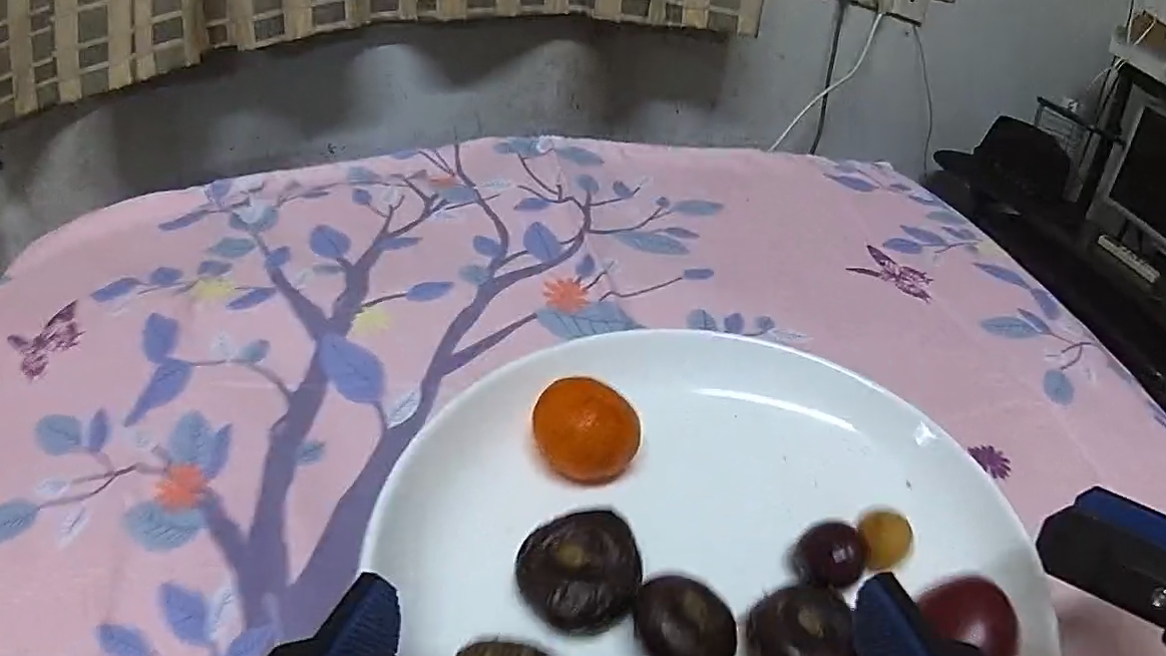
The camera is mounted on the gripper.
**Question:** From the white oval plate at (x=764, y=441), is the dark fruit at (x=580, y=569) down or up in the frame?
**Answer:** down

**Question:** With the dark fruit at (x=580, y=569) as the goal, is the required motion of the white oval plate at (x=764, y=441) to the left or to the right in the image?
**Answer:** left

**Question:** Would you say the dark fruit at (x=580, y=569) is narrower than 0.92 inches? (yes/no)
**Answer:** no

